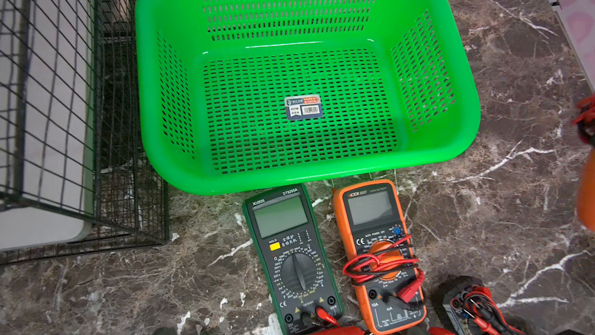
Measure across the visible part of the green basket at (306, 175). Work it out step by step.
Physical size ~ 37.3 cm
Opposite edges: (139, 92), (477, 92)
Size in the image = 477 - 139 = 338 px
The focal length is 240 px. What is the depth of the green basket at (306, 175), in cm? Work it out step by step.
Distance = focal length * physical size / size in the image = 240 * 37.3 / 338 = 26.5 cm
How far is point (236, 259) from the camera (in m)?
0.32
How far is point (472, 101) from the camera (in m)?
0.28
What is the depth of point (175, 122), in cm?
28.3
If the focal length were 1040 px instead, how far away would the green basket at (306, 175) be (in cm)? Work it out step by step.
Distance = focal length * physical size / size in the image = 1040 * 37.3 / 338 = 114.8 cm
